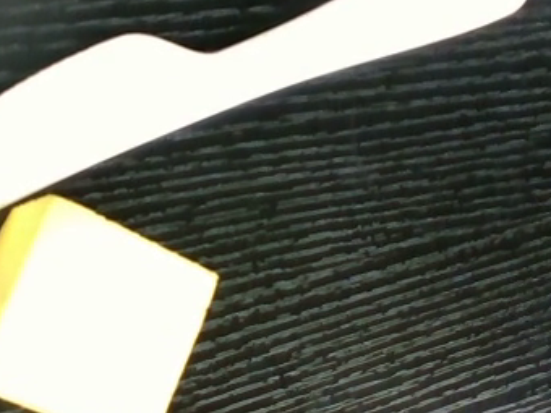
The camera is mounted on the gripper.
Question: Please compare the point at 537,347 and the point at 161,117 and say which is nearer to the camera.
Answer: point at 161,117

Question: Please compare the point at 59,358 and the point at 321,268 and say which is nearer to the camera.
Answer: point at 59,358

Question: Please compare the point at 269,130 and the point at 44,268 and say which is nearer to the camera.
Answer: point at 44,268

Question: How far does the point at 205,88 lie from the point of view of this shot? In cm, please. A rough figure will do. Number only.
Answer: 22

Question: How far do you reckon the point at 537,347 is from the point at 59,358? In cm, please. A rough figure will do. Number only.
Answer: 15

